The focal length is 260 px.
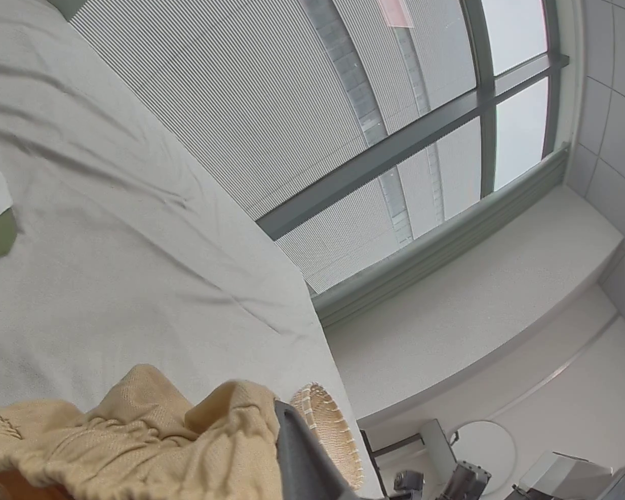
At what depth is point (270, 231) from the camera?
1431mm

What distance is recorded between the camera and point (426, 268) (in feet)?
6.643

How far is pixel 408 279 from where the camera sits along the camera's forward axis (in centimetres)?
202.4

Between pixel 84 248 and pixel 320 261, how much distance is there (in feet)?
5.002

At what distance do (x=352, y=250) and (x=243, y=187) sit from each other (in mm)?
847

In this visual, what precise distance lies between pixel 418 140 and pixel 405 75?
35.1 cm

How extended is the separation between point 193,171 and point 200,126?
0.314 meters

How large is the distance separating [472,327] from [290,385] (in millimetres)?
1712

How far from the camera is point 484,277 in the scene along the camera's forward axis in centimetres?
195.8

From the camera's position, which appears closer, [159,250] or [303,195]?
[159,250]

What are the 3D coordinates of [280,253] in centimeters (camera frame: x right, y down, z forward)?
(-17.5, 1.7, 144.3)

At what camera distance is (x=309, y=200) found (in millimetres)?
1435

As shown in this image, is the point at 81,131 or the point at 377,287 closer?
the point at 81,131

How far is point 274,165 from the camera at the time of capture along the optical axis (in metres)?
1.301

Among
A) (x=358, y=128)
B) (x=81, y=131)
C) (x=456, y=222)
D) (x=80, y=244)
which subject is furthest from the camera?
(x=456, y=222)

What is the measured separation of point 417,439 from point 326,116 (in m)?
2.508

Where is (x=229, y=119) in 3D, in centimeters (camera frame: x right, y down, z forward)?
(-34.6, -58.6, 106.2)

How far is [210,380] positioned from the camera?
372 millimetres

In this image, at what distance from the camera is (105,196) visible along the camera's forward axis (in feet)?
1.163

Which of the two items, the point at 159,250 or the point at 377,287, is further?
the point at 377,287

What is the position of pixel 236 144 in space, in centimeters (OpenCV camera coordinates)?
(-33.9, -49.8, 115.2)

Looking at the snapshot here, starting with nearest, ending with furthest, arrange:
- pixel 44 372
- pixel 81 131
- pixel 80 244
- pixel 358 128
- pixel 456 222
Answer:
pixel 44 372 < pixel 80 244 < pixel 81 131 < pixel 358 128 < pixel 456 222

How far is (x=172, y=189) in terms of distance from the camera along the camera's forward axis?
2.032 feet
